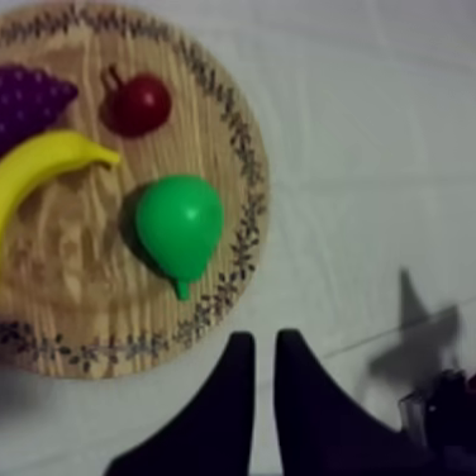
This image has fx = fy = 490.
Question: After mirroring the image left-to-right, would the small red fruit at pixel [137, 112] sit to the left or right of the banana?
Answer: left

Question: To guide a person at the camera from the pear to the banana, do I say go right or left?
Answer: left

